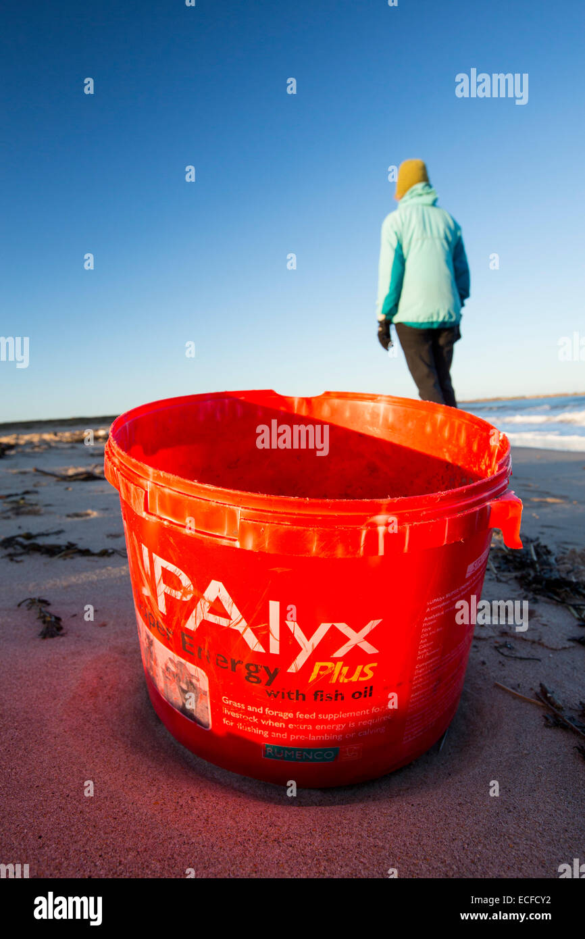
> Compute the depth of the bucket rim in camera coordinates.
Approximately 46.6 centimetres.
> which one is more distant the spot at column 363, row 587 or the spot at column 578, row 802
The spot at column 578, row 802.
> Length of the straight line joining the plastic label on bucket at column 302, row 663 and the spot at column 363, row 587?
Approximately 9.2 centimetres.
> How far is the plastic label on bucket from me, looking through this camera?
Approximately 51.2 centimetres.
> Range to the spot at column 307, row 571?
Approximately 48.5 centimetres.
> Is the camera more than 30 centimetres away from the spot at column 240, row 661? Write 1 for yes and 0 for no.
1
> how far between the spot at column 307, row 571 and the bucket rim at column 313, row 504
Approximately 6.2 centimetres.
